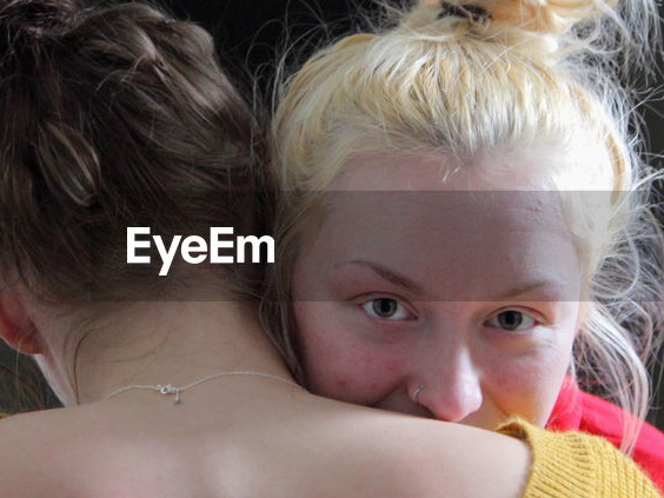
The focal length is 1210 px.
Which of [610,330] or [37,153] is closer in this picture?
[37,153]

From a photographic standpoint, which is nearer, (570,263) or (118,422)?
(118,422)

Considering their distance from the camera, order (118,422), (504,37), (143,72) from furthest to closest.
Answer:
(504,37) > (143,72) > (118,422)

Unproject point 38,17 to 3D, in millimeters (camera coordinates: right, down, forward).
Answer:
(-200, -158, 820)

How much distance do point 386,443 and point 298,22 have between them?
2.34 ft

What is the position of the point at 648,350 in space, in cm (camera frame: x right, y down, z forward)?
(29, 9, 112)

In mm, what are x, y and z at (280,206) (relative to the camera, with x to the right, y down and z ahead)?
(-37, -31, 871)

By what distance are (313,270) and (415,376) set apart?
0.34 feet

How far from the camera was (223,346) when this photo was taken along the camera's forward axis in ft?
2.33

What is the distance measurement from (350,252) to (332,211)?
40 mm

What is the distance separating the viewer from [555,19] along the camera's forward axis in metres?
0.92

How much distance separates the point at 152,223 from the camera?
2.45 ft

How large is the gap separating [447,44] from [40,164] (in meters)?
0.32

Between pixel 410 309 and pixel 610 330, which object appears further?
pixel 610 330

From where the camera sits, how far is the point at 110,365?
2.40 ft

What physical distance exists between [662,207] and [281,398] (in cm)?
90

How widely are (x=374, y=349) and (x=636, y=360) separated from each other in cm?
31

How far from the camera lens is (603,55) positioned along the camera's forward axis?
1.03m

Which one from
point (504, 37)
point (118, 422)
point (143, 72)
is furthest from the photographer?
point (504, 37)

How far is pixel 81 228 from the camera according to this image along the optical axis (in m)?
0.74

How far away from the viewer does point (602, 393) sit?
1581mm

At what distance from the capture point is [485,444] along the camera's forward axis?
628 millimetres

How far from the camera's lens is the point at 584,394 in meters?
1.13
